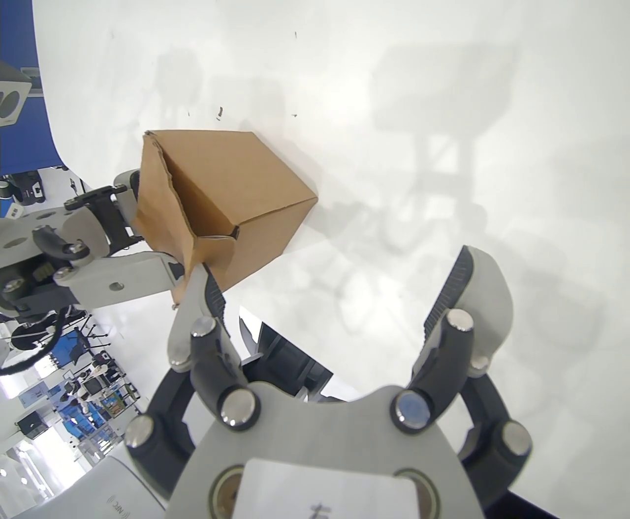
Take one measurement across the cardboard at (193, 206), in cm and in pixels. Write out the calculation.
True size ≈ 10.6 cm
Edge pixels: (142, 235), (279, 159)
Apparent size = √((279 - 142)² + (235 - 159)²) = 157 px
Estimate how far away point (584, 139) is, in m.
0.102
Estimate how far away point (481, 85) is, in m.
0.113
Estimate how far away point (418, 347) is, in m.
0.191
